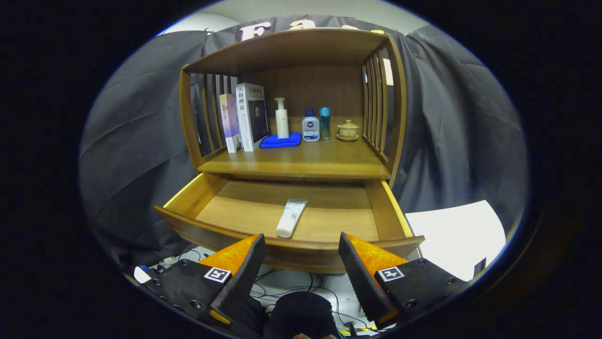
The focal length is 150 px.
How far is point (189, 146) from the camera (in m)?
0.356
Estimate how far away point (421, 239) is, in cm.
14.4
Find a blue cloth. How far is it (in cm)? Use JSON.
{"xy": [273, 142], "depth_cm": 50.7}
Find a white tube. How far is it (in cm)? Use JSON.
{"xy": [295, 204], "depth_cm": 39.0}
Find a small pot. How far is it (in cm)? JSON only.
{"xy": [348, 128], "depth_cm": 50.4}
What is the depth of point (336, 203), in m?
0.406
